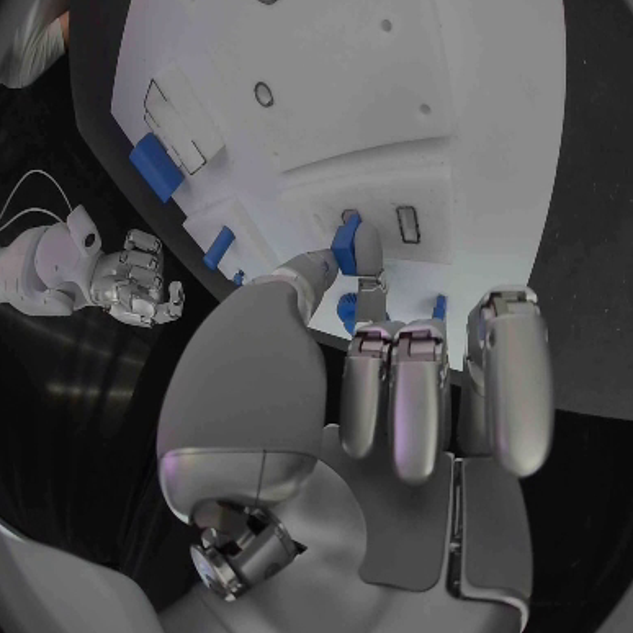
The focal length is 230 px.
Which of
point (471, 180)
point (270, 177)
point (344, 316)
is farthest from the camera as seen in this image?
point (344, 316)

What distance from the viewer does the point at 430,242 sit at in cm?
11.8

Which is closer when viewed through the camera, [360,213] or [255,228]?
[360,213]

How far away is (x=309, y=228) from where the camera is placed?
0.16 meters

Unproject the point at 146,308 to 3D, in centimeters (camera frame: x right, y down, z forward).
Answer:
(-20.5, -0.5, 22.7)

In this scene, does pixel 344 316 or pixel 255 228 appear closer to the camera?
pixel 255 228

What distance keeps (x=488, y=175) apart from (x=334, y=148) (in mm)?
78

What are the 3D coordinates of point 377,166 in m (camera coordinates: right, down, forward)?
(0.032, -0.064, 0.106)

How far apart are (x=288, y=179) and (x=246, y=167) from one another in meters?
0.04

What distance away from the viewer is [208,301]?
119.8 centimetres

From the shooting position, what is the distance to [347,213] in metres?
0.13

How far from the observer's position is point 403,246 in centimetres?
13.1

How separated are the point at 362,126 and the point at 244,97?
0.233ft

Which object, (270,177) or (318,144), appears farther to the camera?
(270,177)

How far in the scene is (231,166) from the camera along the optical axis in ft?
0.53

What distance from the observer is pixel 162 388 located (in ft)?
3.50

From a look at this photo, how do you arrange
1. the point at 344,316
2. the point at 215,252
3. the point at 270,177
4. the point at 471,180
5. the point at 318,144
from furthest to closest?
1. the point at 344,316
2. the point at 215,252
3. the point at 270,177
4. the point at 318,144
5. the point at 471,180

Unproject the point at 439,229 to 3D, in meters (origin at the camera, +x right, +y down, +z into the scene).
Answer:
(0.067, -0.038, 0.108)

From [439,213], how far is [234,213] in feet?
0.58

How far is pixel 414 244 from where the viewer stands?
0.411 feet

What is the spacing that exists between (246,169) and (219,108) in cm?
4.4

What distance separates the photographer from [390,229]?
0.417 ft

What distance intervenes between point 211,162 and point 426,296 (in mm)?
207
